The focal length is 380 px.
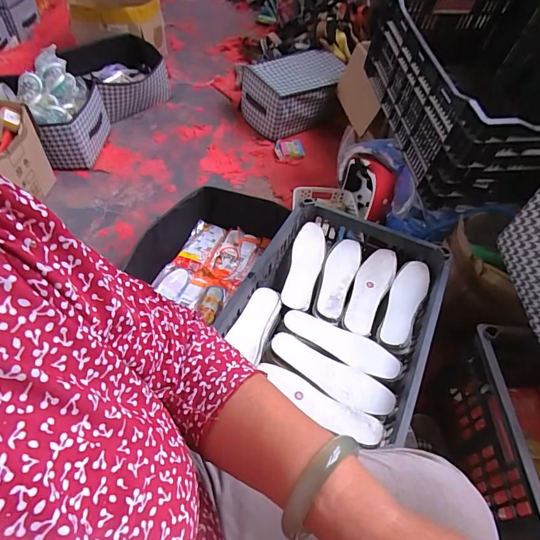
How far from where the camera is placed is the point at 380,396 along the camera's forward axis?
2.137ft

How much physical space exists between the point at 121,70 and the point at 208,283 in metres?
1.44

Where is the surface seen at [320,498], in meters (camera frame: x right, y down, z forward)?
(0.030, 0.137, 0.223)

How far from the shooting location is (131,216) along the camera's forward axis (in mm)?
1270

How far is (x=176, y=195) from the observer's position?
131.9 cm

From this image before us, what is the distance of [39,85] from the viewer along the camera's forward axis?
130.8 cm

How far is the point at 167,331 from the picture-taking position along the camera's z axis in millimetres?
292

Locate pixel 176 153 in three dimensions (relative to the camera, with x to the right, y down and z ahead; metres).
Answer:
(-0.363, -0.447, 1.461)

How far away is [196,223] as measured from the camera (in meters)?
1.09

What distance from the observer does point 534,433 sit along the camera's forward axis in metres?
0.79

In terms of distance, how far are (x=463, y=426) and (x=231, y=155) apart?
118.7cm

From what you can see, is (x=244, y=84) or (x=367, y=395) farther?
(x=244, y=84)

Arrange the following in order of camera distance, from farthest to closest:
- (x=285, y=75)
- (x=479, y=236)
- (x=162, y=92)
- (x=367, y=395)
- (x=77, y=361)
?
(x=162, y=92), (x=285, y=75), (x=479, y=236), (x=367, y=395), (x=77, y=361)

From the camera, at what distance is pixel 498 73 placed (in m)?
1.24

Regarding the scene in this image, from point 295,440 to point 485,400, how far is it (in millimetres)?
582

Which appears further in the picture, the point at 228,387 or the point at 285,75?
the point at 285,75

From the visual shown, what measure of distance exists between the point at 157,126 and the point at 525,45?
1326mm

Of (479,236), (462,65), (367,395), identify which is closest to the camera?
(367,395)

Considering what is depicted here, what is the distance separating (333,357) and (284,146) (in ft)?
3.43

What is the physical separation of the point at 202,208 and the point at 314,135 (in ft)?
2.43

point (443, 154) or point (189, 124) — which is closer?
point (443, 154)

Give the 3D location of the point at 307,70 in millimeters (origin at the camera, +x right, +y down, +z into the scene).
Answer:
(145, -796, 1559)

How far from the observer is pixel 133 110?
173.2 centimetres
